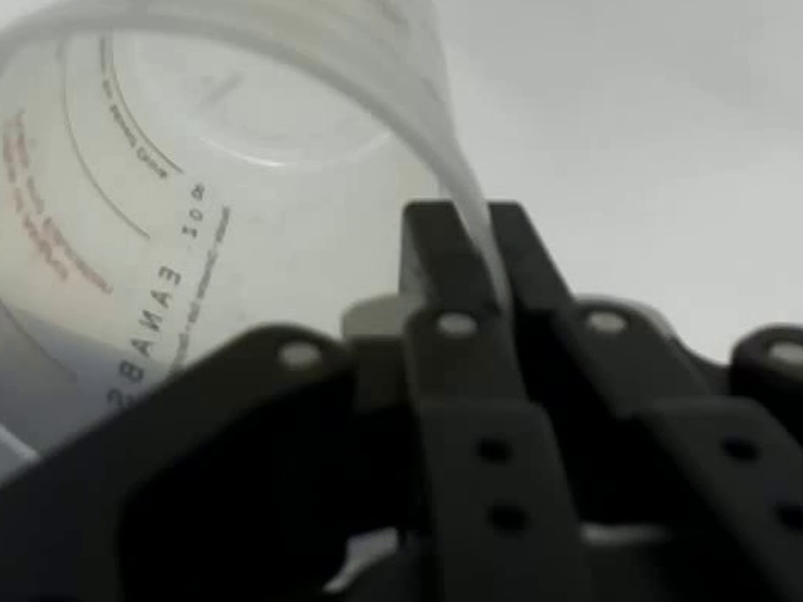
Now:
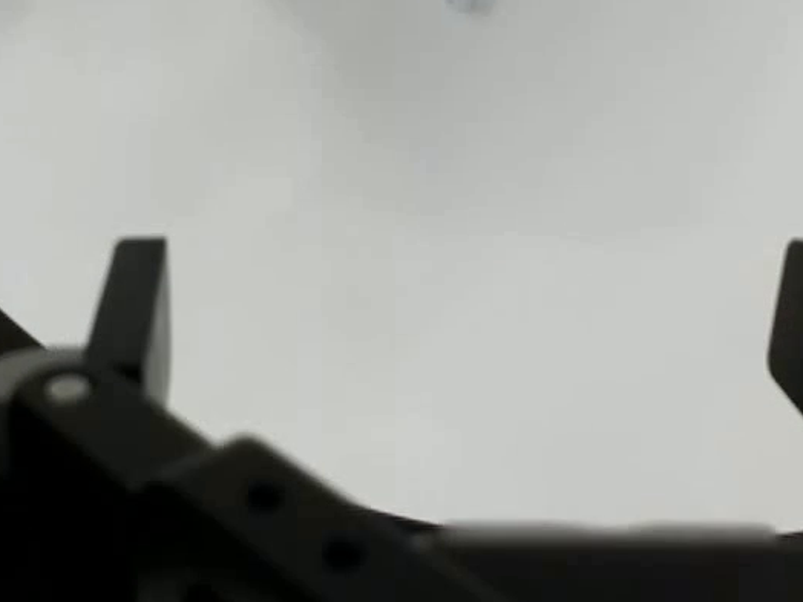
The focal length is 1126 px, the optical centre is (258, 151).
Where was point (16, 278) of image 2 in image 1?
out of view
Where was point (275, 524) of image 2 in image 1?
on the gripper
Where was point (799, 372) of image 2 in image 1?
on the gripper
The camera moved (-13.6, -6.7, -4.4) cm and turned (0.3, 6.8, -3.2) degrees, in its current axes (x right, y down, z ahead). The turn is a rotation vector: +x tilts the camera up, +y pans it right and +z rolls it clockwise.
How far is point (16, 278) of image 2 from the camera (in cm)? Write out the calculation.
Match in image 1: out of view, so can't triangulate
Depth ≈ 48.4 cm
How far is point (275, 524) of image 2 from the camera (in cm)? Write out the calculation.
Match in image 1: it moves with the camera, so can't triangulate
Depth ≈ 8.8 cm
